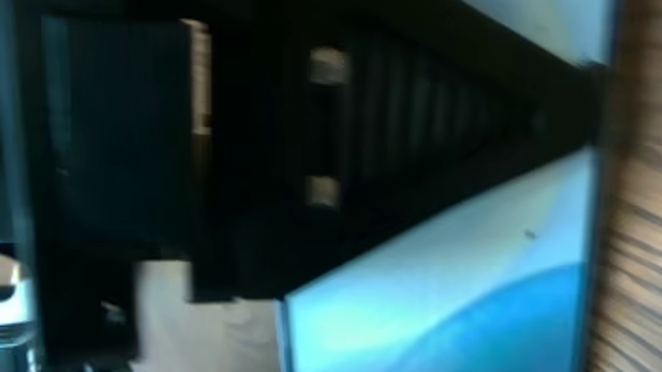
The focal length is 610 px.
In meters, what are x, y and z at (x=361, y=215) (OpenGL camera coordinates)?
(0.006, -0.006, -0.111)

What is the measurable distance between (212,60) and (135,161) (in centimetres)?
2.2

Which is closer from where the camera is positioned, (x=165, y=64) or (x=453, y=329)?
(x=165, y=64)

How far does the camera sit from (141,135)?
0.075 metres

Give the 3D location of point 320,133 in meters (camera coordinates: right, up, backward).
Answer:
(-0.002, 0.009, -0.103)

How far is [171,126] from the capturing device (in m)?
0.076

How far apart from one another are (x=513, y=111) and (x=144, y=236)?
7.5cm

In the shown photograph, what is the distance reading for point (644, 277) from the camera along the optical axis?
0.142m

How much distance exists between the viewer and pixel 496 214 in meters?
0.135

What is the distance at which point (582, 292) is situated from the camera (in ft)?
0.480

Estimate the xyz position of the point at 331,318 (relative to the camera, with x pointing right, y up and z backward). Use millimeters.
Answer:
(0, -29, -132)

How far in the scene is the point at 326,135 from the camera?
104 millimetres

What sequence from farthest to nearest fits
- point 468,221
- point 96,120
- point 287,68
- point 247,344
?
1. point 247,344
2. point 468,221
3. point 287,68
4. point 96,120

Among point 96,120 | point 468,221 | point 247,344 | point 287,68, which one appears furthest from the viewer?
point 247,344

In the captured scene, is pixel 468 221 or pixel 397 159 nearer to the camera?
pixel 397 159

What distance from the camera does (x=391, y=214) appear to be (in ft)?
0.373

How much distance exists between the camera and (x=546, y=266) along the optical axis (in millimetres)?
142

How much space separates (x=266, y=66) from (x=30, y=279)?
0.143 ft

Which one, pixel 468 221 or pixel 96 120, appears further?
pixel 468 221

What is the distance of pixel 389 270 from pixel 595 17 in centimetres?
6.9

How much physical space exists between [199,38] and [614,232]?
11.8 centimetres

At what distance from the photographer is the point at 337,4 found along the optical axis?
3.80 inches

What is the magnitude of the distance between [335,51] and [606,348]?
0.357ft
